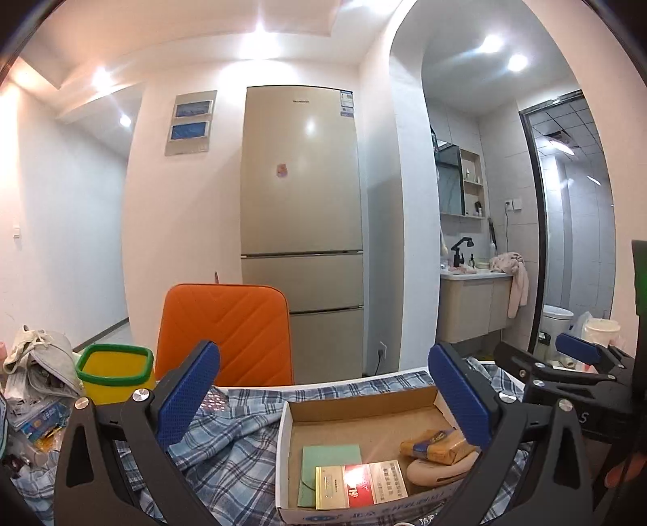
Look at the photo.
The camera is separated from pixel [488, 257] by 180 cm.
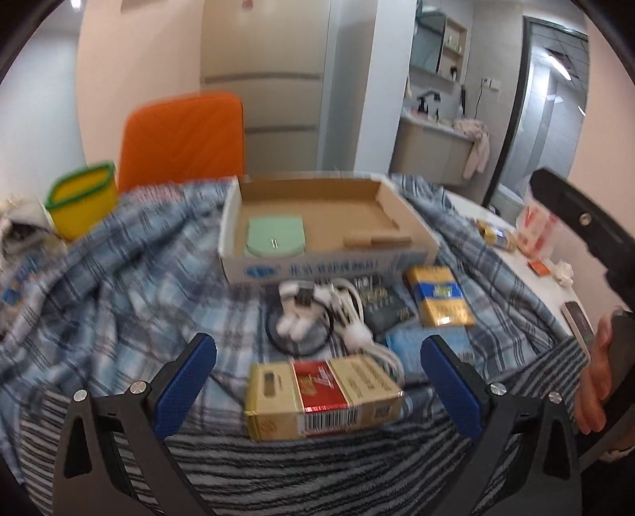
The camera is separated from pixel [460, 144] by 130 cm.
